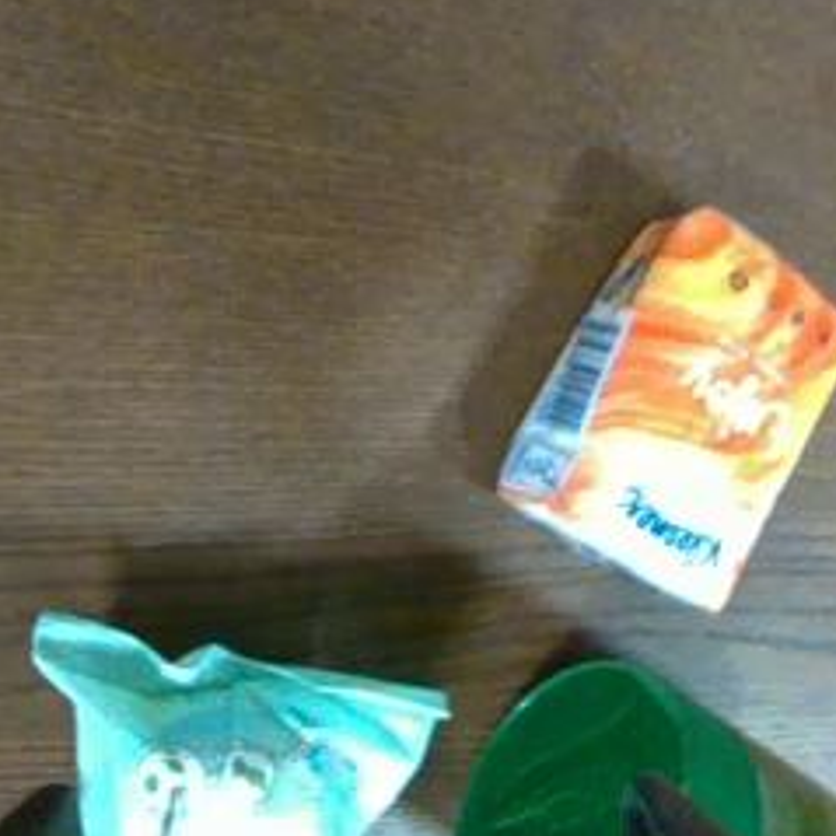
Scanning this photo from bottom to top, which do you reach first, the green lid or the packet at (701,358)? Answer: The green lid
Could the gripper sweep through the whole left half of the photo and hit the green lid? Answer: No
